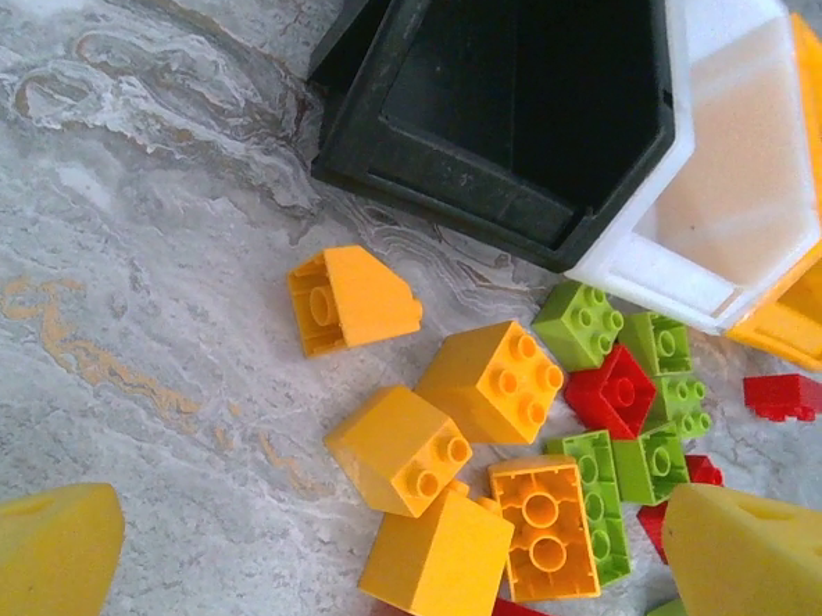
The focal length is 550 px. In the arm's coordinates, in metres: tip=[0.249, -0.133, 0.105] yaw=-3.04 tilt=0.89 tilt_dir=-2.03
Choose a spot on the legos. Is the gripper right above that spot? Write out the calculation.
Legos: at (489, 382)
Spot straight below the gripper: (229, 490)
Error right in the image ~ 0.074 m
Error up in the image ~ 0.035 m
Image right, in the arm's axes = (cos(yaw), sin(yaw)) = (cos(-3.04), sin(-3.04)) = (-0.995, -0.101)
Image up, in the arm's axes = (-sin(yaw), cos(yaw)) = (0.101, -0.995)
Move = error right * image right + error up * image up = 0.074 * (-0.995, -0.101) + 0.035 * (0.101, -0.995) = (-0.070, -0.042) m
Target = tip + move = (0.249, -0.133) + (-0.070, -0.042) = (0.179, -0.175) m
Length of the move = sqrt((-0.070)**2 + (-0.042)**2) = 0.082 m
Lined up (within 0.02 m)? 0.082 >= 0.02, so no
